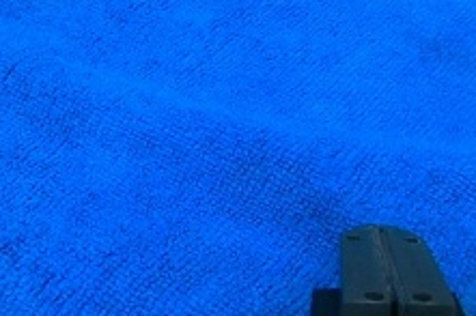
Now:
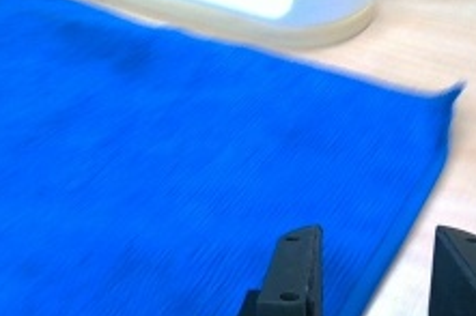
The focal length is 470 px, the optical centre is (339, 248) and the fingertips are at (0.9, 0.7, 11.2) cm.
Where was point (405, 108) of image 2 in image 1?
out of view
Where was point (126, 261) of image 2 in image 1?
[251, 154]
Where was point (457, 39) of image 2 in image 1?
out of view
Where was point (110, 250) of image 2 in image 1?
[233, 140]
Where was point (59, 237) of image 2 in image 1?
[173, 118]
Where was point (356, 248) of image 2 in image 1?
out of view
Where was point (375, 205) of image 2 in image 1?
out of view
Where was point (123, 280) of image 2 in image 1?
[250, 175]
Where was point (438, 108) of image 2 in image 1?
out of view
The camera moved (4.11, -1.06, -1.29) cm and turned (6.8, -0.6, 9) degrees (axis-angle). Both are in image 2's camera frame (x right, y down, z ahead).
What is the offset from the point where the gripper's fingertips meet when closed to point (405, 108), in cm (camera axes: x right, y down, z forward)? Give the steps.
Match in image 1: out of view, so can't triangulate
Estimated depth ≈ 17.9 cm
Right of the camera = (x - centre x) · depth / focal length = (405 - 339) · 17.9 / 470 = 2.5 cm
Down from the camera = (y - centre y) · depth / focal length = (108 - 248) · 17.9 / 470 = -5.3 cm
From the fingertips = (right, down, depth) - fingertips = (2.5, -5.3, 17.9) - (0.9, 0.7, 11.2) = (1.6, -6.0, 6.7) cm
Between the fingers? no
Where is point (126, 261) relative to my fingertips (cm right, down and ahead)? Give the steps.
Match in image 1: (251, 154)
Lens distortion: small
With the camera's turn undone = (251, 154) rotated by (-6.8, 0.6, -9) degrees = (248, 225)
Disparity in x = 248 - 126 = 122 px
Pixels from centre = 248 - 339 = -91 px
Depth = (focal length · move right - pixels from centre · move ahead) / disparity = (470 · 4.11 - (-91) · (-1.29)) / 122 = (1931.7 - 117.39) / 122 = 1814.31 / 122 = 14.9 cm
Right of the camera = (x - centre x) · depth / focal length = (126 - 339) · 14.9 / 470 = -6.8 cm
Down from the camera = (y - centre y) · depth / focal length = (261 - 248) · 14.9 / 470 = 0.4 cm
From the fingertips = (right, down, depth) - fingertips = (-6.8, 0.4, 14.9) - (0.9, 0.7, 11.2) = (-7.7, -0.3, 3.7) cm
Between the fingers? no
